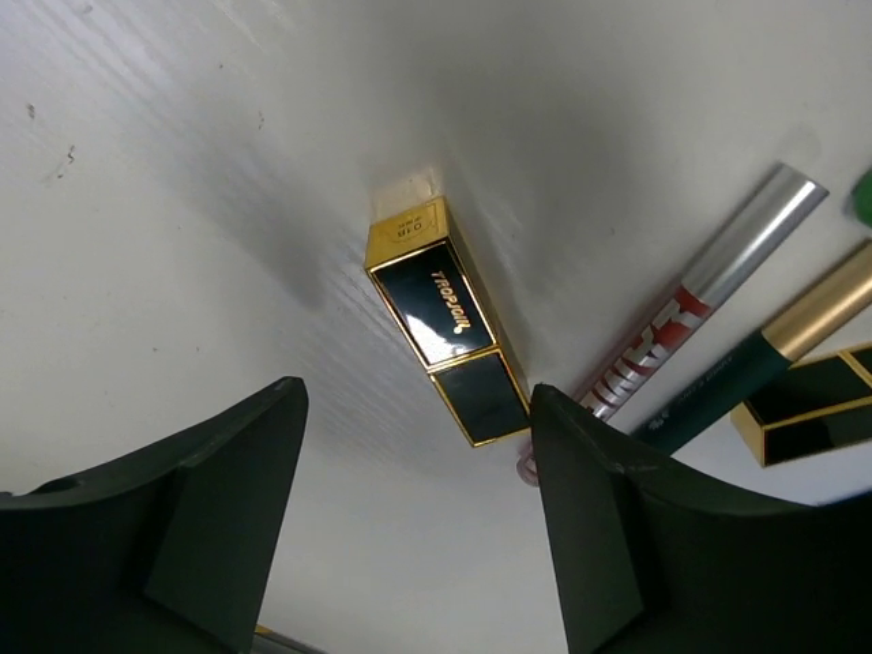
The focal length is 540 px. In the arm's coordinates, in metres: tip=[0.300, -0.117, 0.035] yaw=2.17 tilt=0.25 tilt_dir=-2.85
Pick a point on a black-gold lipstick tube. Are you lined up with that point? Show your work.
Black-gold lipstick tube: at (448, 320)
Spot straight below the gripper: (411, 337)
Offset right in the image ~ 0.010 m
Offset up in the image ~ 0.022 m
Image right, in the arm's axes = (cos(yaw), sin(yaw)) = (cos(2.17), sin(2.17)) = (-0.564, 0.826)
Image up, in the arm's axes = (-sin(yaw), cos(yaw)) = (-0.826, -0.564)
Move = offset right * image right + offset up * image up = 0.010 * (-0.564, 0.826) + 0.022 * (-0.826, -0.564) = (-0.024, -0.004) m
Goal = tip + move = (0.300, -0.117) + (-0.024, -0.004) = (0.276, -0.121) m
Distance to move = sqrt((-0.024)**2 + (-0.004)**2) = 0.024 m
Lined up (within 0.02 m)? 0.024 >= 0.02, so no
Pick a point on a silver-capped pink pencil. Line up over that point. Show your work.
Silver-capped pink pencil: at (681, 320)
Spot straight below the gripper: (411, 337)
Offset right in the image ~ 0.078 m
Offset up in the image ~ 0.013 m
Image right, in the arm's axes = (cos(yaw), sin(yaw)) = (cos(2.17), sin(2.17)) = (-0.564, 0.826)
Image up, in the arm's axes = (-sin(yaw), cos(yaw)) = (-0.826, -0.564)
Move = offset right * image right + offset up * image up = 0.078 * (-0.564, 0.826) + 0.013 * (-0.826, -0.564) = (-0.055, 0.057) m
Goal = tip + move = (0.300, -0.117) + (-0.055, 0.057) = (0.245, -0.060) m
Distance to move = sqrt((-0.055)**2 + 0.057**2) = 0.079 m
Lined up before the move (within 0.02 m)? 0.079 >= 0.02, so no
